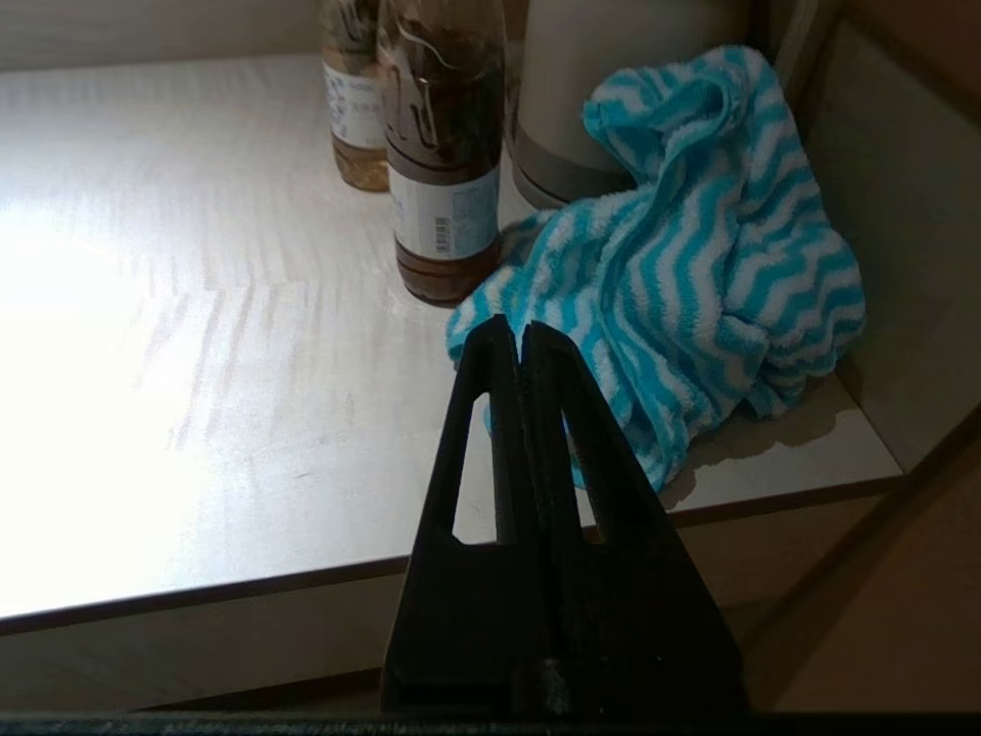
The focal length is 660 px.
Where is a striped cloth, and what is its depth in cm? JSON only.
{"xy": [689, 272], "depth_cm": 28.9}
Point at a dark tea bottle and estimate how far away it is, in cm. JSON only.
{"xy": [439, 34], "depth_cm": 29.6}
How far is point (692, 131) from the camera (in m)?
0.29
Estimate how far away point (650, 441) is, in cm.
32.6
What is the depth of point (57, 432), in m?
0.36
